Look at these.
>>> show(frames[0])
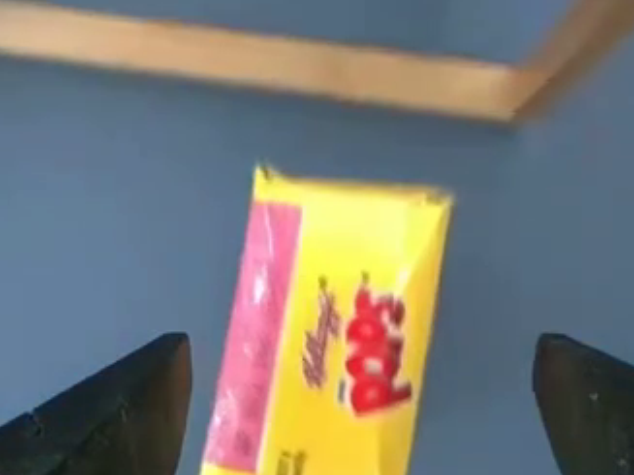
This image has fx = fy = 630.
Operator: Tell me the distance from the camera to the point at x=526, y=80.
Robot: 0.23 meters
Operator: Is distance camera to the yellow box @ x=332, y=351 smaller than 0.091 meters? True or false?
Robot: False
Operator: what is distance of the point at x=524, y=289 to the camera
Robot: 0.27 meters
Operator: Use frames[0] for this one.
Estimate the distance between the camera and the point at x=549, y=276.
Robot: 0.27 meters
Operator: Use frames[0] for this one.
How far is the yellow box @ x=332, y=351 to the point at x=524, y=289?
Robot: 0.17 meters
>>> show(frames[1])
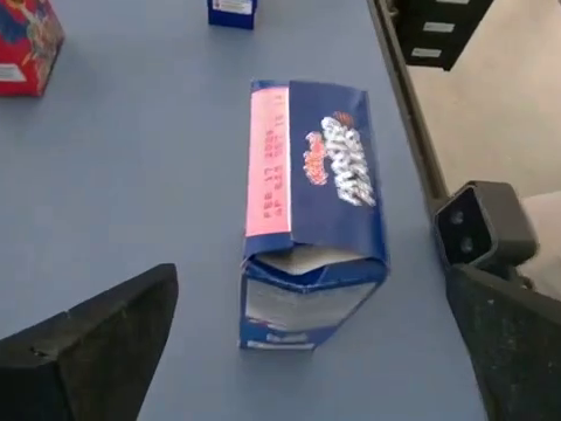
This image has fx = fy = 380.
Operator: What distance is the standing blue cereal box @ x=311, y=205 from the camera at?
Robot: 0.10 meters
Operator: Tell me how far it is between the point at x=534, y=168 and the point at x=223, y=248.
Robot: 1.56 meters
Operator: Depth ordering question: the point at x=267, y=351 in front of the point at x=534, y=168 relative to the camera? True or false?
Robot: True
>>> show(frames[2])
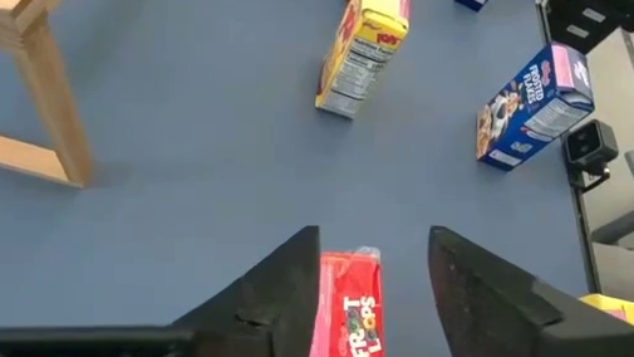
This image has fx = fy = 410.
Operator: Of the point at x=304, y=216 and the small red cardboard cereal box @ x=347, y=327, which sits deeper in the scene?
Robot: The point at x=304, y=216
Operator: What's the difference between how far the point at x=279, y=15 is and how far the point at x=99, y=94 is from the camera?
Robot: 0.11 meters
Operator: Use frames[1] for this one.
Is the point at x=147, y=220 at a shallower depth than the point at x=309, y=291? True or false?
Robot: False
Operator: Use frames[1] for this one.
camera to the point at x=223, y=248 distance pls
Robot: 0.23 meters
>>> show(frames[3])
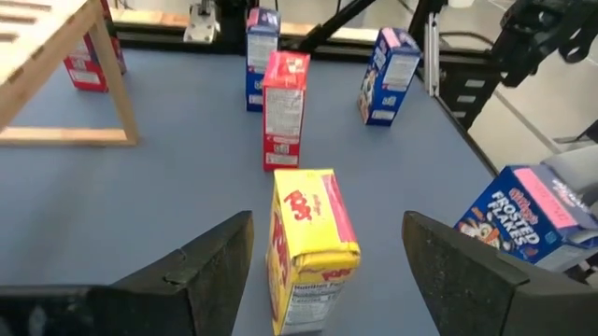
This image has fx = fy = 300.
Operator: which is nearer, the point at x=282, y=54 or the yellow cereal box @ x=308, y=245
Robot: The yellow cereal box @ x=308, y=245
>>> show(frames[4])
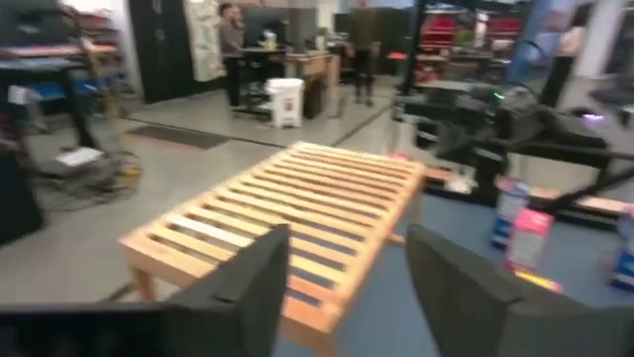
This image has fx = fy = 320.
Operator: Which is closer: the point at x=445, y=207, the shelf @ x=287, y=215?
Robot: The shelf @ x=287, y=215
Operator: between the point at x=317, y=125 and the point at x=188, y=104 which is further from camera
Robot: The point at x=188, y=104
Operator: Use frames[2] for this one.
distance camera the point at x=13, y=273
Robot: 0.27 meters
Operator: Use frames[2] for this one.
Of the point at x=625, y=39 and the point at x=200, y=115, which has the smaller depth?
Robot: The point at x=200, y=115
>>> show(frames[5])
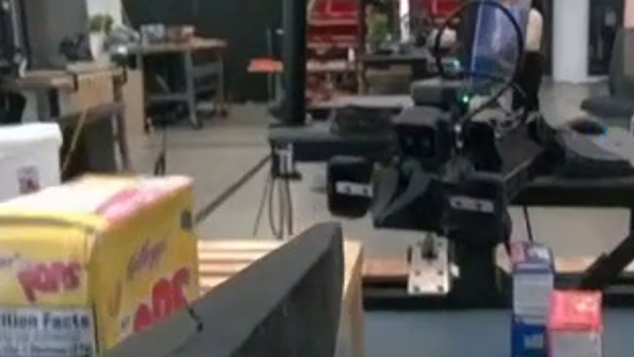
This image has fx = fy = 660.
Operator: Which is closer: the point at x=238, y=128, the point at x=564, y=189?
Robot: The point at x=564, y=189
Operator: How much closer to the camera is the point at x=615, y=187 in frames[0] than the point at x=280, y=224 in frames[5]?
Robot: 1.22 meters
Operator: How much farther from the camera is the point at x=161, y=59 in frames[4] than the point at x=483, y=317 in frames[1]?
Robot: 4.82 meters
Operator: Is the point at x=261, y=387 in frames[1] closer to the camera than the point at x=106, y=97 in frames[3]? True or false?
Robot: True
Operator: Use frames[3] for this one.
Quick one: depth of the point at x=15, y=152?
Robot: 0.33 meters
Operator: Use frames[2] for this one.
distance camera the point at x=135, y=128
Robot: 0.33 meters
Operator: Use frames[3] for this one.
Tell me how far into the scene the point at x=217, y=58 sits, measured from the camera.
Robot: 0.54 meters
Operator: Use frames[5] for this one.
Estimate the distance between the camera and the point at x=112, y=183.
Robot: 0.23 meters
